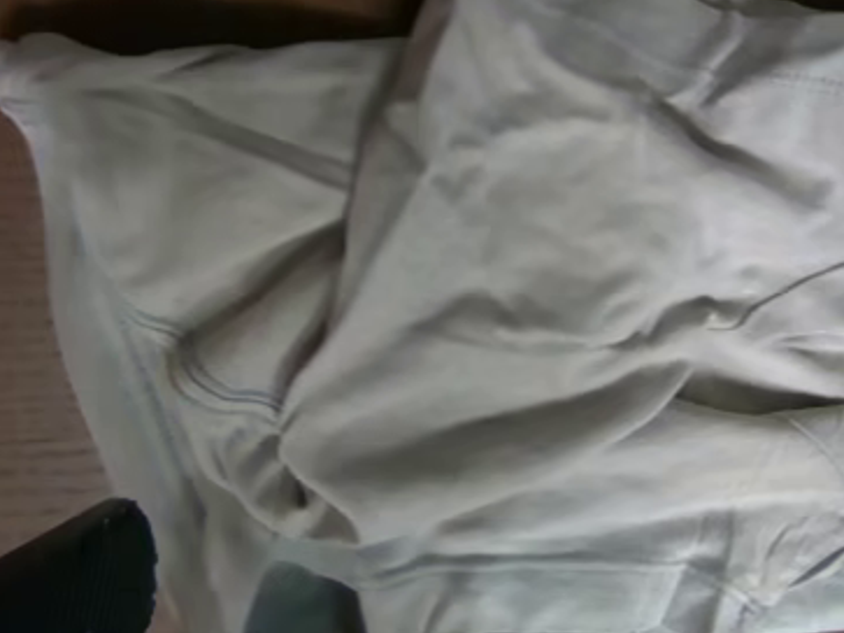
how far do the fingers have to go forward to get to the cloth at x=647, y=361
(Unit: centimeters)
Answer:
About 10.6 cm.
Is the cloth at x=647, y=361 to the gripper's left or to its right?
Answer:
Right.
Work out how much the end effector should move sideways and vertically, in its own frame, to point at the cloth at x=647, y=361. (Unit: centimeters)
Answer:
4.2 cm right, then 4.4 cm down.
